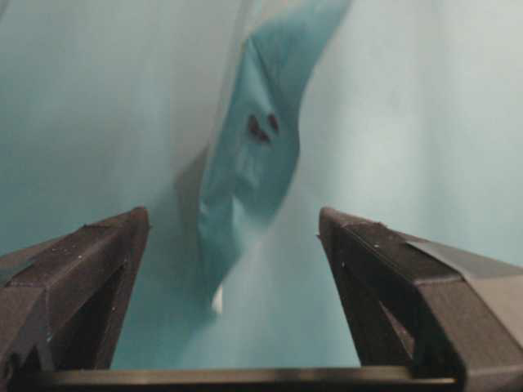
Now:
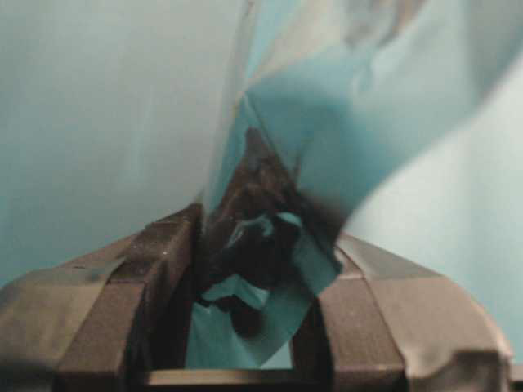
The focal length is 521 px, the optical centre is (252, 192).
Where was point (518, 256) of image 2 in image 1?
[471, 211]
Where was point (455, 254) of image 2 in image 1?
[421, 208]
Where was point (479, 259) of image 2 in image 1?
[440, 212]
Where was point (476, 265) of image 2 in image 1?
[438, 216]
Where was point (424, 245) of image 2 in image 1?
[397, 202]
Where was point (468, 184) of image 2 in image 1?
[433, 157]
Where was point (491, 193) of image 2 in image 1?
[451, 164]
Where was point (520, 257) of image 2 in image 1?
[472, 211]
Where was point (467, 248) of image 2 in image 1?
[430, 204]
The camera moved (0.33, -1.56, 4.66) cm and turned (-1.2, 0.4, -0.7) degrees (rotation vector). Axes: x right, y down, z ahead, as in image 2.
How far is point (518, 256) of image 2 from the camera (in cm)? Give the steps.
Same point in image 1: (471, 211)
Lens distortion: small
Corrected for the turn = (471, 211) rotated by (1.2, -0.4, 0.7) degrees = (466, 203)
Parallax in y = 203 - 256 = -53 px
Pixels from centre = 203 - 192 = 11 px
Depth = (focal length * move down - pixels from centre * move ahead) / parallax = (521 * (-1.56) - 11 * 4.66) / (-53) = (-812.76 - 51.26) / (-53) = -864.02 / (-53) = 16.3 cm
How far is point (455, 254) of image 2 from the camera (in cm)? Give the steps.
Same point in image 1: (421, 208)
Lens distortion: small
Corrected for the turn = (421, 208) rotated by (1.2, -0.4, 0.7) degrees = (417, 199)
Parallax in y = 199 - 254 = -55 px
Pixels from centre = 199 - 192 = 7 px
Depth = (focal length * move down - pixels from centre * move ahead) / parallax = (521 * (-1.56) - 7 * 4.66) / (-55) = (-812.76 - 32.62) / (-55) = -845.38 / (-55) = 15.4 cm
